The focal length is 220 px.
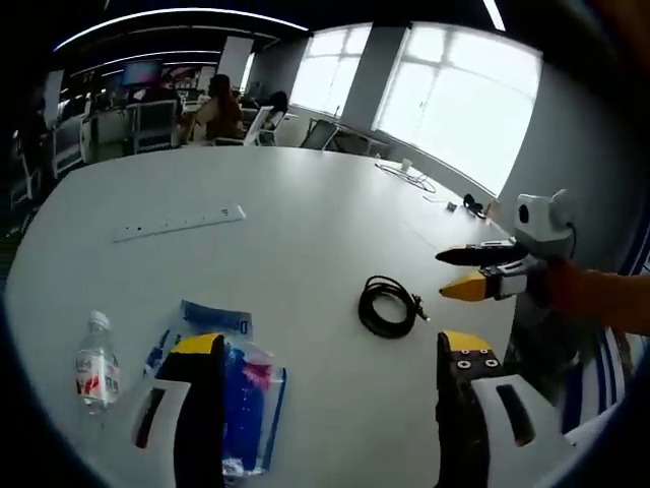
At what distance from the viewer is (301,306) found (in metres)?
0.296

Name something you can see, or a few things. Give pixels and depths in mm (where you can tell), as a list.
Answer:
- water bottle (96, 367)
- coiled black cable (387, 305)
- white table (305, 234): 443 mm
- blue packet (245, 395): 149 mm

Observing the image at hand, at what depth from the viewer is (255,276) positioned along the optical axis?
12.39 inches

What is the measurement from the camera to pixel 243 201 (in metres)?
0.477

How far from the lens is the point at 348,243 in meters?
0.462

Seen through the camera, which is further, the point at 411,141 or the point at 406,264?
the point at 411,141

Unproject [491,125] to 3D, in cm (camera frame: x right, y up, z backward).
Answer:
(157.3, 114.4, -142.2)

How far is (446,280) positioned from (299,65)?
4.897 metres

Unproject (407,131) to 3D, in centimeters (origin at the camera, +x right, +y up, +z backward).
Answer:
(91.2, 130.9, -218.1)

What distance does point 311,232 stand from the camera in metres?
0.455

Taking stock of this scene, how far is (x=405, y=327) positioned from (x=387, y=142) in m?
2.529

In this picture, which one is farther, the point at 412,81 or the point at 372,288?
the point at 412,81

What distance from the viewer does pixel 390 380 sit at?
232 millimetres

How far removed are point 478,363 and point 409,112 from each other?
8.930 ft

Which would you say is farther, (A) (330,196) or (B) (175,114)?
(B) (175,114)

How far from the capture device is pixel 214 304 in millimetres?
251

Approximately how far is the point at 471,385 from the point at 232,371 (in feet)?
0.620

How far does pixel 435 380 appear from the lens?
23.9 cm
